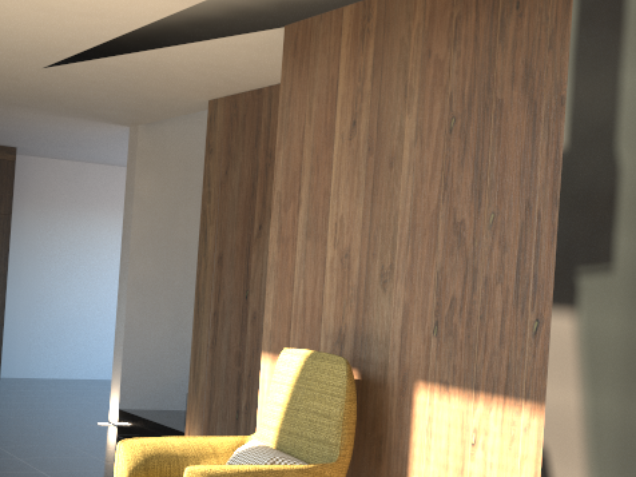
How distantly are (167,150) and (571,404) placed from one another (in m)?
10.1

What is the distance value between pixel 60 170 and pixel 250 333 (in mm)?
7369

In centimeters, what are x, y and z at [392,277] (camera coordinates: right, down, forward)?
(32, 17, 503)

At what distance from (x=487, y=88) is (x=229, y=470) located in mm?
1762

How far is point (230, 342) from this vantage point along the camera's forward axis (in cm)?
821

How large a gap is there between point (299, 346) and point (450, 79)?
1597mm

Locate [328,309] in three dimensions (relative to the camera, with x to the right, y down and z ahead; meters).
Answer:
(0.05, 0.33, 5.48)

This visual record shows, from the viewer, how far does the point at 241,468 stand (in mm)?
4504

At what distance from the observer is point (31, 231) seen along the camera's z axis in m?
14.5

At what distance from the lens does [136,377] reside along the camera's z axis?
10617 millimetres

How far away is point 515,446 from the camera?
4242 mm

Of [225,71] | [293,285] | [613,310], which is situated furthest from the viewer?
[225,71]

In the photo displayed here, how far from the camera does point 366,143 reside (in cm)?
530

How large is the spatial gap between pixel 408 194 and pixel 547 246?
3.05 feet

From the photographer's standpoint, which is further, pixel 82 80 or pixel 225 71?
pixel 82 80

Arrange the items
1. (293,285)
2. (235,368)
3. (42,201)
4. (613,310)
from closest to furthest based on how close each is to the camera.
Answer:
(613,310) < (293,285) < (235,368) < (42,201)

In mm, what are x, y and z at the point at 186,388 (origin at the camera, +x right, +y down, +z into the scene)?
(-1199, 1366, 10786)

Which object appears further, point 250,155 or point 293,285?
point 250,155

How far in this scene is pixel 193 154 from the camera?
10.8m

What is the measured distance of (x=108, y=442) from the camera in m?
9.50

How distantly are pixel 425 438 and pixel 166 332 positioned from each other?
6.26m

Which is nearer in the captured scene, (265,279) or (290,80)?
(290,80)

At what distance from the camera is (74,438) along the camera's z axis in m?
9.59
